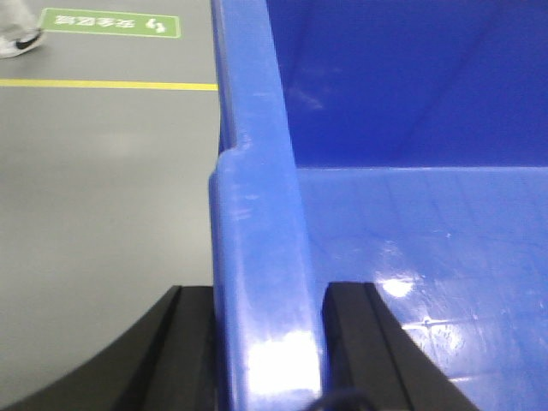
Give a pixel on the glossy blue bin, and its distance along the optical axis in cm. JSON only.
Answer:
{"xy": [411, 171], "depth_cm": 34.5}

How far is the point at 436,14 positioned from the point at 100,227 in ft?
3.729

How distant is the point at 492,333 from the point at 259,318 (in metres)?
0.255

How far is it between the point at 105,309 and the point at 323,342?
4.542 ft

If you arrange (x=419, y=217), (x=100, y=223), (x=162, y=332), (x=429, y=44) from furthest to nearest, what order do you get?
(x=100, y=223) > (x=419, y=217) > (x=429, y=44) > (x=162, y=332)

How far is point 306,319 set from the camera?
95 millimetres

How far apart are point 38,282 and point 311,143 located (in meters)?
1.317

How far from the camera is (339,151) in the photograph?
1.047ft

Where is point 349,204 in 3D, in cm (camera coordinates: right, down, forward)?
(6.5, 1.3, 32.2)

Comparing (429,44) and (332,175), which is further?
(332,175)

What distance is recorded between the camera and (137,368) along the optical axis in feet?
0.248

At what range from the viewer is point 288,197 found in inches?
4.59

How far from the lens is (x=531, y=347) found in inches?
11.69

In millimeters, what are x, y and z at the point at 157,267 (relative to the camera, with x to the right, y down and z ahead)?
(-352, 265, 1395)

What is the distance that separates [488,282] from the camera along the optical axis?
30.5cm

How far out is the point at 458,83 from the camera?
0.895 ft

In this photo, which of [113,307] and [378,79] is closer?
[378,79]

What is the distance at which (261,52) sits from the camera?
0.124 meters
